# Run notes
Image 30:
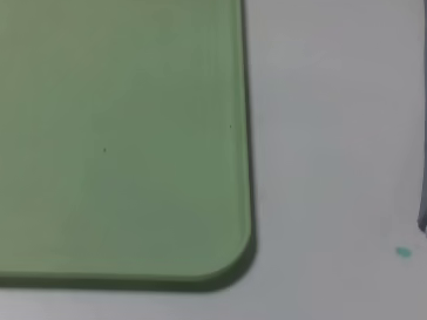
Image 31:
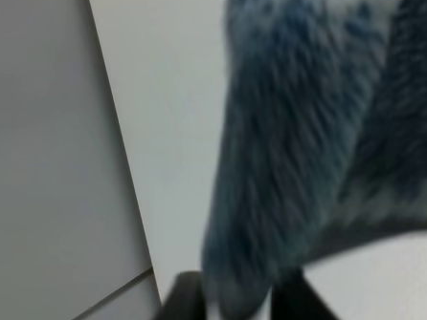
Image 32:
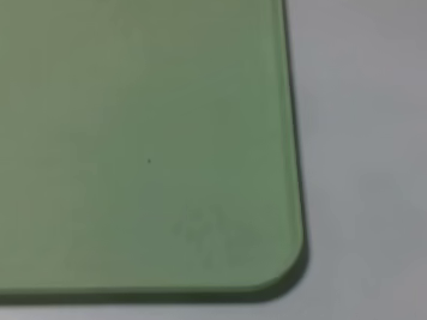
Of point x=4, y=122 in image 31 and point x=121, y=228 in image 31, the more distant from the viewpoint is point x=121, y=228 in image 31.
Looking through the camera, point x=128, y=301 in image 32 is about 0.376 metres away.
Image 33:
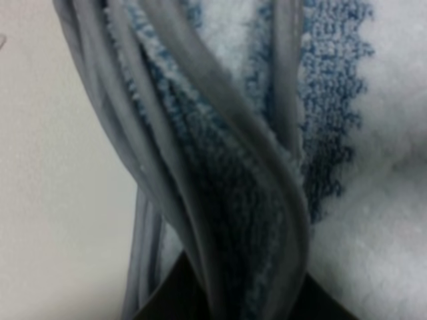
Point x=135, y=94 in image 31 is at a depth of 0.285 metres.
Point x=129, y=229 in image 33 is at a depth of 0.127 metres.
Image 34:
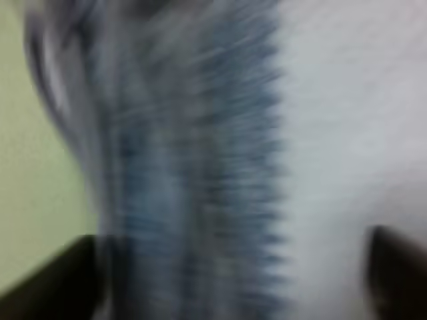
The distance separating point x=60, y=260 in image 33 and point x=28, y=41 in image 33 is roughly 0.063 metres.
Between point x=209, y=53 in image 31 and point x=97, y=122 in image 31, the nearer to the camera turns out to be point x=209, y=53 in image 31.
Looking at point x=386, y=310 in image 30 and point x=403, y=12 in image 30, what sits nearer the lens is point x=386, y=310 in image 30.
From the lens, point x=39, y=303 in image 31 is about 0.280 metres away.
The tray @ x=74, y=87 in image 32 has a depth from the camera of 0.455 metres.
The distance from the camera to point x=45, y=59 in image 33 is 0.115 metres.
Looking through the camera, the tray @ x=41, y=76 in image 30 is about 0.448 metres away.
